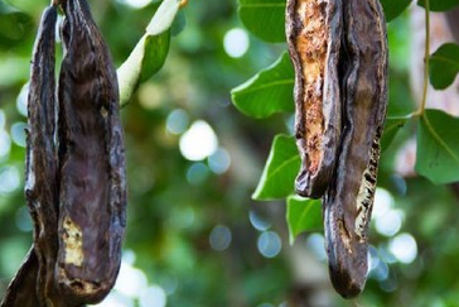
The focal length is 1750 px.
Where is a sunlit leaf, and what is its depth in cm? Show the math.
Pixel: (443, 147)
Opposite edges: (443, 111), (443, 183)
Apparent size = 183 − 111 = 72 px
True size ≈ 3.2 cm
Distance = focal length × true size ÷ apparent size = 1750 × 3.2 ÷ 72 = 77.8 cm
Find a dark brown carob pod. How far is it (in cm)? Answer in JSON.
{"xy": [357, 111], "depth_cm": 60.1}
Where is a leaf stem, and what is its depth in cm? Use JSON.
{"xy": [426, 5], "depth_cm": 75.5}
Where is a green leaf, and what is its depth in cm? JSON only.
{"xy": [150, 46], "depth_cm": 71.5}
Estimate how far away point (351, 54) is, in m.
0.611
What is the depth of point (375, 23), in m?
0.617
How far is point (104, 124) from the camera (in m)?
0.621
